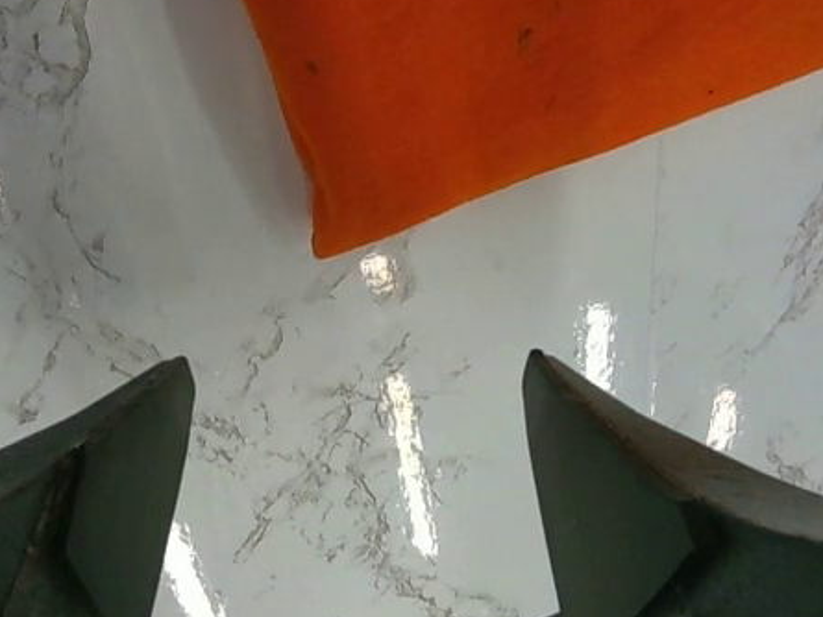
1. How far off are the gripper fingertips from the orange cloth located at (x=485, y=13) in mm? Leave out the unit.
77
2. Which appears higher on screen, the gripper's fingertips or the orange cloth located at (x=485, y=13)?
the orange cloth located at (x=485, y=13)
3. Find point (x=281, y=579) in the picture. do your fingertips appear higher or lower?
higher
